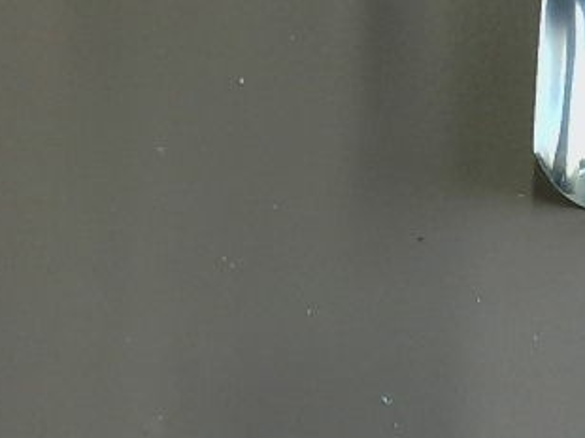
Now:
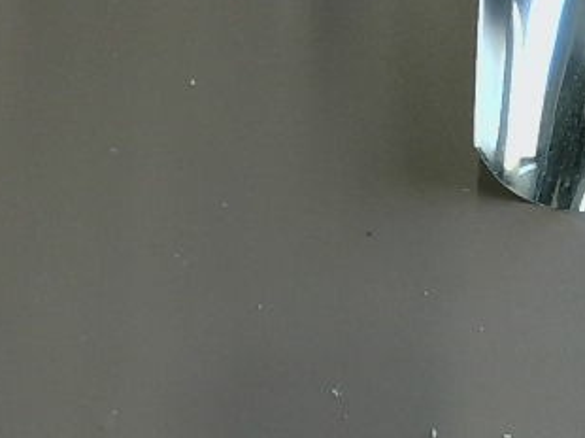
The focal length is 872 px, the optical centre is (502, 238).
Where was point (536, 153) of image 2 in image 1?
out of view
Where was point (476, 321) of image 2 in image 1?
[529, 330]
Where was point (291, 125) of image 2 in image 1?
[342, 126]
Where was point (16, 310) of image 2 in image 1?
[59, 311]
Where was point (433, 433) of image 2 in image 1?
out of view
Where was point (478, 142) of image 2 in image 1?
[537, 147]
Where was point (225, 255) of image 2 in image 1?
[274, 258]
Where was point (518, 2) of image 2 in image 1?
[580, 4]
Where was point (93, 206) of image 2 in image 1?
[139, 206]
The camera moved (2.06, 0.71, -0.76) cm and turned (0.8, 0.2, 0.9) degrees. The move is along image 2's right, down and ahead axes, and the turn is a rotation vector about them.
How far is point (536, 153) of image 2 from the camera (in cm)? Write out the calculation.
Same point in image 1: out of view, so can't triangulate
Depth by eye ≈ 34.3 cm
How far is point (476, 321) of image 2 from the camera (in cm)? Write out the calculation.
Same point in image 1: (529, 330)
Lens distortion: small
With the camera's turn undone = (529, 330) rotated by (-0.8, -0.2, -0.9) degrees = (528, 342)
Shift in x = 528 - 476 = 52 px
Pixels from centre = 528 - 502 = 26 px
Depth = (focal length · move right - pixels from centre · move ahead) / shift = (872 · 2.06 - 26 · (-0.76)) / 52 = (1796.32 - (-19.76)) / 52 = 1816.08 / 52 = 34.9 cm
